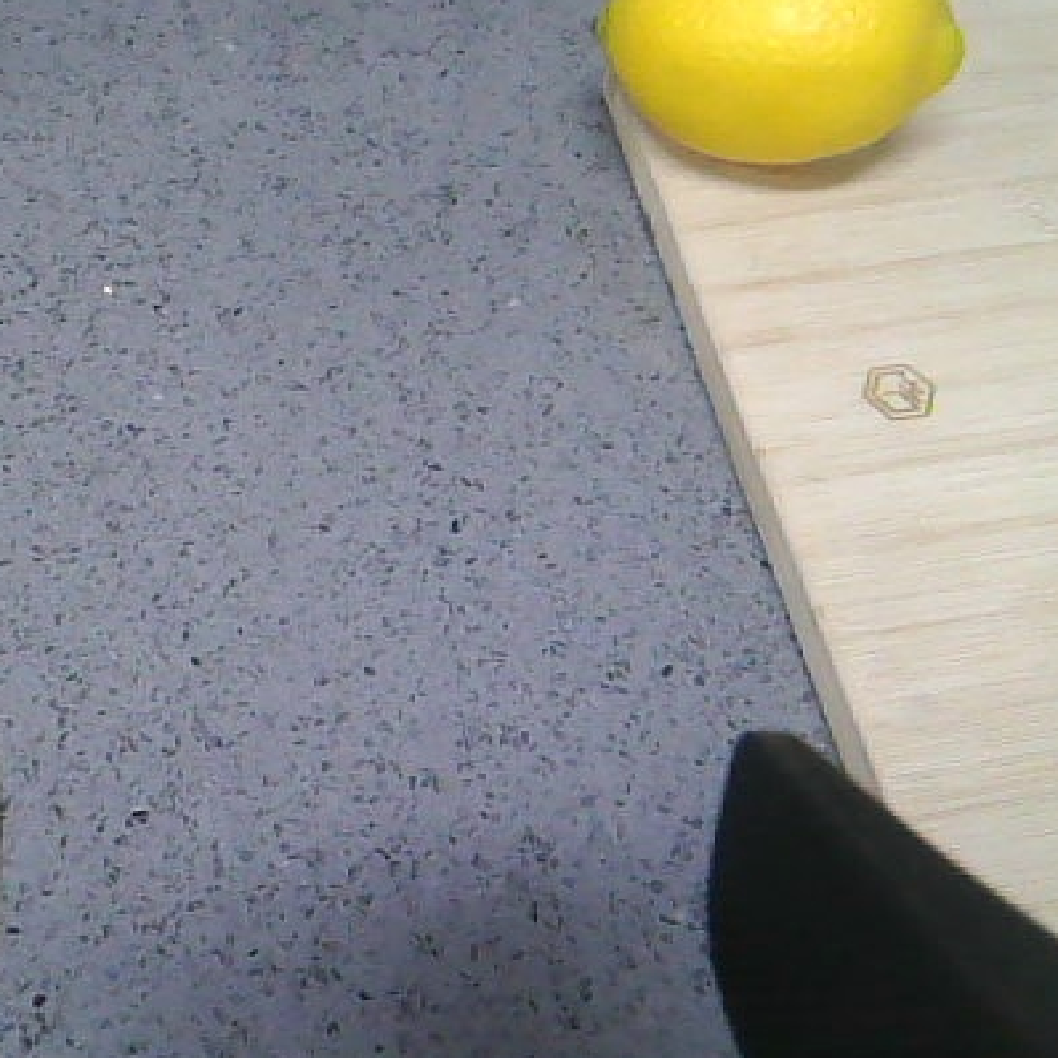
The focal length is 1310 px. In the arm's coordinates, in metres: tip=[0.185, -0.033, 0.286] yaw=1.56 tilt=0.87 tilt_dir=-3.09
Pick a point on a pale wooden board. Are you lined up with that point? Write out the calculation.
Pale wooden board: pixel (992, 562)
Where the gripper would land if lowered vertically: (387, 1031)
Error right in the picture ≈ 0.138 m
Error up in the picture ≈ 0.100 m
Picture right, in the arm's axes = (cos(yaw), sin(yaw)) = (cos(1.56), sin(1.56)) = (0.011, 1.000)
Picture up, in the arm's axes = (-sin(yaw), cos(yaw)) = (-1.000, 0.011)
Move = error right * picture right + error up * picture up = 0.138 * (0.011, 1.000) + 0.100 * (-1.000, 0.011) = (-0.098, 0.139) m
Target = tip + move = (0.185, -0.033) + (-0.098, 0.139) = (0.087, 0.106) m
Length of the move = sqrt((-0.098)^2 + 0.139^2) = 0.170 m
Lined up (within 0.02 m)? 0.170 >= 0.02, so no
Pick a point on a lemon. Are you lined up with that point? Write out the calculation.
Lemon: pixel (780, 30)
Where the gripper would land if lowered vertically: (387, 1031)
Error right in the picture ≈ 0.094 m
Error up in the picture ≈ 0.217 m
Picture right, in the arm's axes = (cos(yaw), sin(yaw)) = (cos(1.56), sin(1.56)) = (0.011, 1.000)
Picture up, in the arm's axes = (-sin(yaw), cos(yaw)) = (-1.000, 0.011)
Move = error right * picture right + error up * picture up = 0.094 * (0.011, 1.000) + 0.217 * (-1.000, 0.011) = (-0.216, 0.096) m
Target = tip + move = (0.185, -0.033) + (-0.216, 0.096) = (-0.031, 0.063) m
Length of the move = sqrt((-0.216)^2 + 0.096^2) = 0.236 m
Lined up (within 0.02 m)? 0.236 >= 0.02, so no
